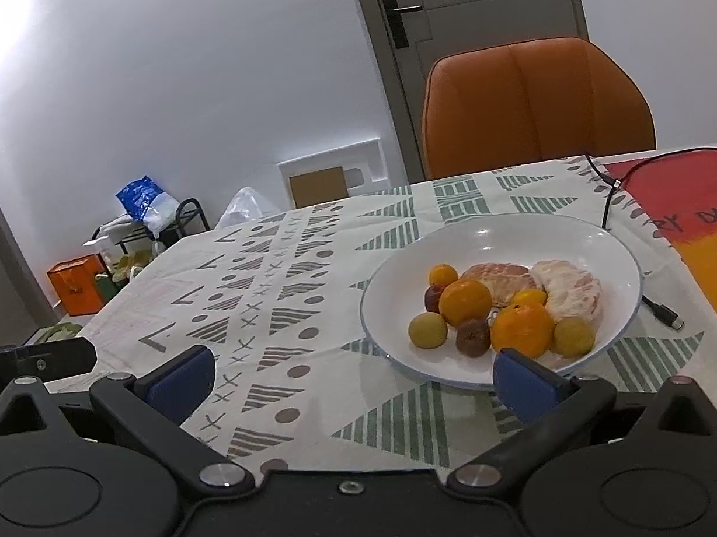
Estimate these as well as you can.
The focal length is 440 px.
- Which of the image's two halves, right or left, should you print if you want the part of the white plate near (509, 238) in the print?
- Right
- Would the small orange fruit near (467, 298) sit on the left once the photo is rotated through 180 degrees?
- Yes
